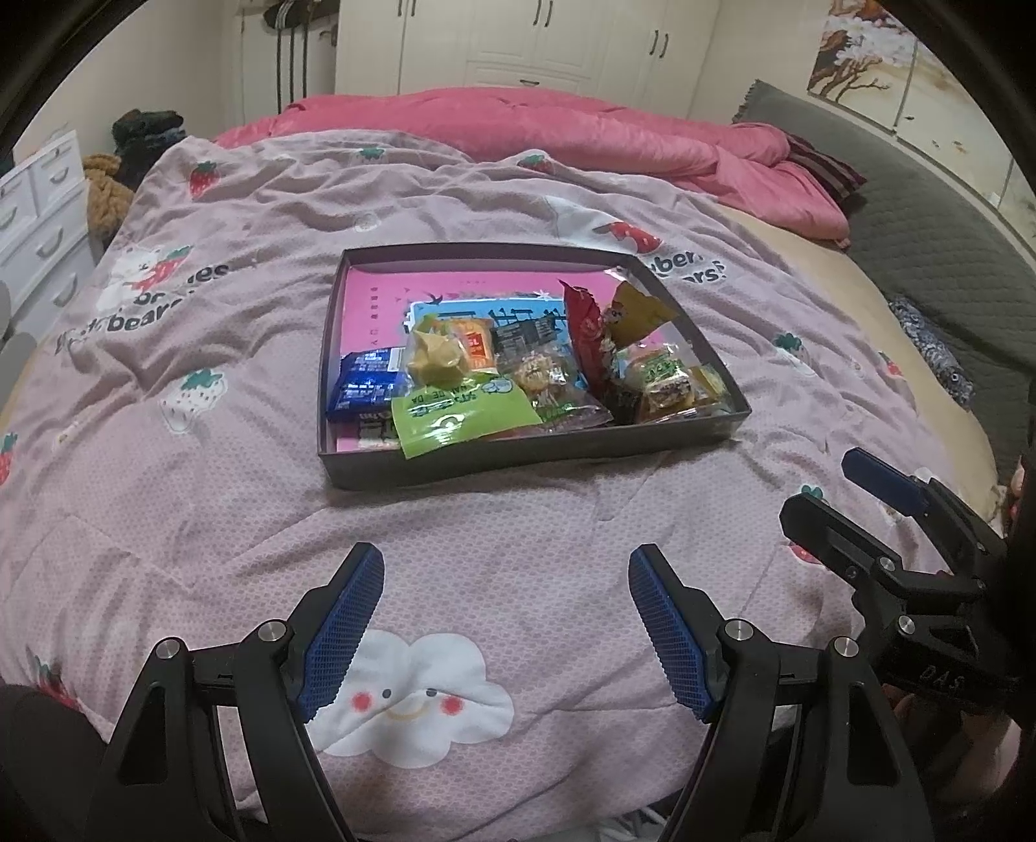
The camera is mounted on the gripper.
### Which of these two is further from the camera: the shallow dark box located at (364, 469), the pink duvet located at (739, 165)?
The pink duvet

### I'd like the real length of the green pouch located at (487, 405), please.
7.4 cm

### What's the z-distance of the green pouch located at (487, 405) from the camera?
21.4 cm

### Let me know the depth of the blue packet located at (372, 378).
23.3 cm

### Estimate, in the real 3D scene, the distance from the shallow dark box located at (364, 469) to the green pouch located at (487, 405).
7.4 cm

